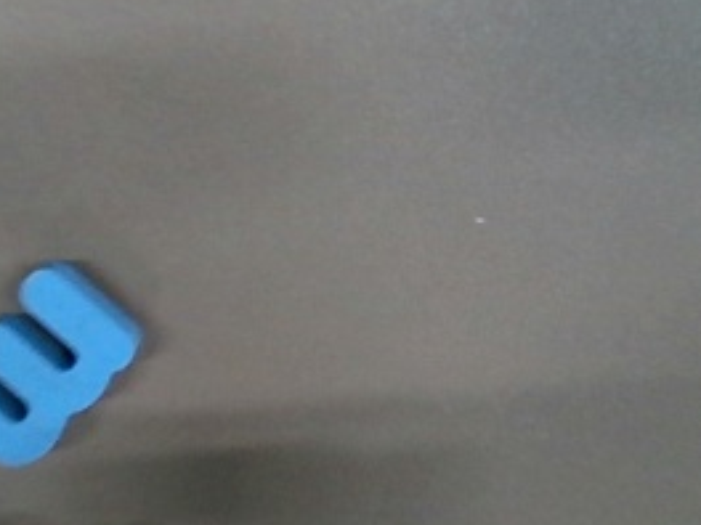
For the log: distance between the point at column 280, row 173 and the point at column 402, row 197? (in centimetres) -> 2.2 cm
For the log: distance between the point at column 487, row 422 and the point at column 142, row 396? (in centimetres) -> 6.4 cm
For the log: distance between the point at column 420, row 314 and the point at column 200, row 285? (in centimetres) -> 4.1 cm
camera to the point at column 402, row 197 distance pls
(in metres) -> 0.188 m
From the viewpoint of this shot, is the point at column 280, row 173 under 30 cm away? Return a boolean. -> True
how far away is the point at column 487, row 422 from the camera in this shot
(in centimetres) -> 19.9 cm
